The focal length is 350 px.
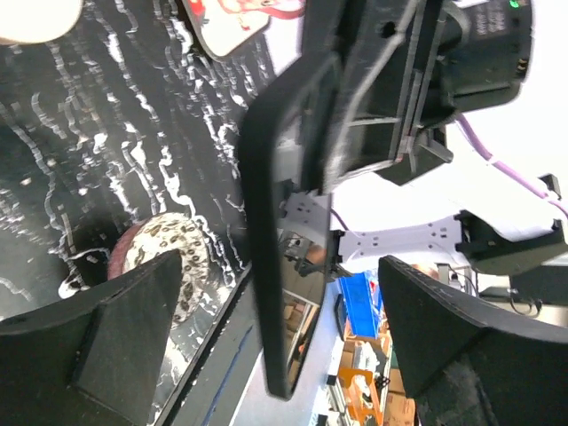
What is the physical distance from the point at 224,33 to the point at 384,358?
140.41 inches

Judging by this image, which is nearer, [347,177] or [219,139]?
[347,177]

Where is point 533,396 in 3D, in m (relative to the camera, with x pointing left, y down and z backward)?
(-0.044, 0.032, -0.060)

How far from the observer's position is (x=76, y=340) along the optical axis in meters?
0.07

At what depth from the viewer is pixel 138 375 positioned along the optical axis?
0.10 meters

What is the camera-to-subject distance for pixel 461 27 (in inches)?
8.50

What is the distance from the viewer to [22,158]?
10.79 inches

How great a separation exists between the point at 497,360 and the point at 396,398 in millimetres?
4186

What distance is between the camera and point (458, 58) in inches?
8.77

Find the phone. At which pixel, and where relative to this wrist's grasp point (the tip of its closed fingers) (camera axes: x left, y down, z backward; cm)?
(271, 222), offset (0.2, -1.8, 6.0)

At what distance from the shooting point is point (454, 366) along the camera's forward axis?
3.29 inches

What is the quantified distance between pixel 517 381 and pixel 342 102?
0.343 feet

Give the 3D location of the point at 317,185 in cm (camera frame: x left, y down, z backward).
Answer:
(-1.2, -1.1, -12.6)

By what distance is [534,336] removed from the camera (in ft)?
0.21

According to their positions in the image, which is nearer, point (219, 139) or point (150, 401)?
point (150, 401)

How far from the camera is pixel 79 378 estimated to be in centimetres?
7.3

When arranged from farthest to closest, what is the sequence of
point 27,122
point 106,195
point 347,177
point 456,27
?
point 106,195
point 27,122
point 456,27
point 347,177

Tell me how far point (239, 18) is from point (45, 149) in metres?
0.41
